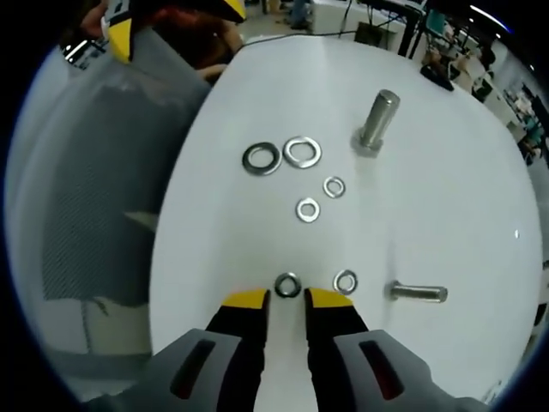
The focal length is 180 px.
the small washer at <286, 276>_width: 1.9 cm
